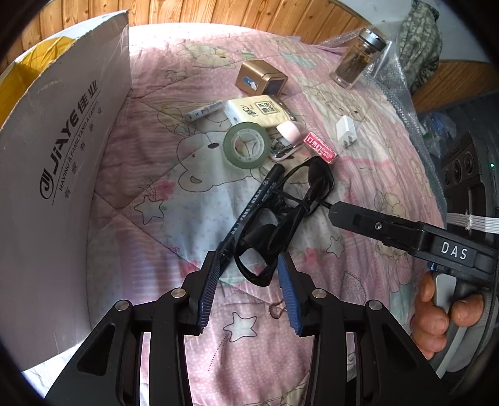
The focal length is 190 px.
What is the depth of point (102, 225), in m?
0.133
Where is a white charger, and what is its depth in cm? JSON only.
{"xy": [345, 129], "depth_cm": 24.6}
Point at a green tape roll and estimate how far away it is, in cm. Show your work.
Position in the image: (246, 141)
Edge pixels: (222, 145), (270, 145)
Apparent span = 270 - 222 = 48 px
True span: about 4.8 cm
Depth = focal length * true span / apparent span = 190 * 4.8 / 48 = 19.0 cm
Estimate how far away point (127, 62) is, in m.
0.150
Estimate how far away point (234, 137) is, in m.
0.182
